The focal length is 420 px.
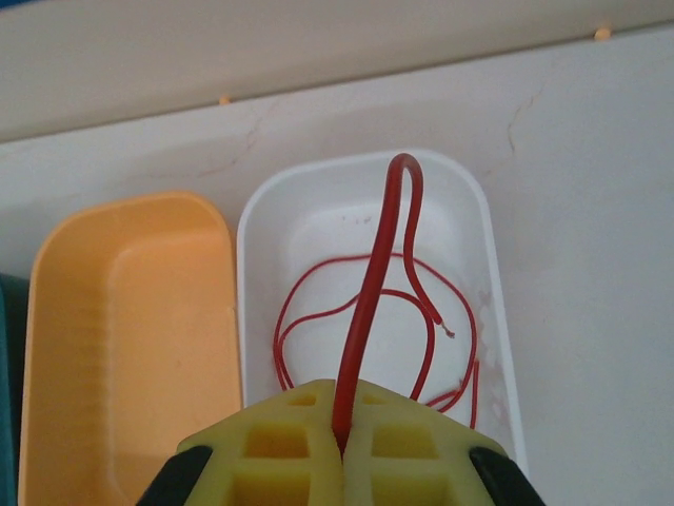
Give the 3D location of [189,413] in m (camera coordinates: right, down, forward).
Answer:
(-0.115, 0.126, 0.323)

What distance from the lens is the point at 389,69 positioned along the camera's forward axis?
1.201 feet

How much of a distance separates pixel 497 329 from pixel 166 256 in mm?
268

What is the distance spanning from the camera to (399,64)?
0.362 m

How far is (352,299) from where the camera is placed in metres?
0.316

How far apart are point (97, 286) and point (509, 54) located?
39.8 centimetres

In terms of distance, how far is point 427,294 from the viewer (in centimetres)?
30.7

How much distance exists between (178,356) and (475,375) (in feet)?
0.753

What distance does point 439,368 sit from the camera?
295mm

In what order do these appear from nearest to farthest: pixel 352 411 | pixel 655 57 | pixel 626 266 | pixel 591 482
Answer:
1. pixel 352 411
2. pixel 591 482
3. pixel 626 266
4. pixel 655 57

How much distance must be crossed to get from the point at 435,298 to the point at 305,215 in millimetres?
118

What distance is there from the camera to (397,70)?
36.7 cm

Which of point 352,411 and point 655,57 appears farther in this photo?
point 655,57

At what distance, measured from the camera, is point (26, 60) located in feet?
1.068

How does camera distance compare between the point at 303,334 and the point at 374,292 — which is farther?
the point at 303,334

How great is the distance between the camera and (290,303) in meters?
0.325

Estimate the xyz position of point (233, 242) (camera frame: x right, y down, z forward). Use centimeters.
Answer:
(-6.8, -0.7, 27.9)
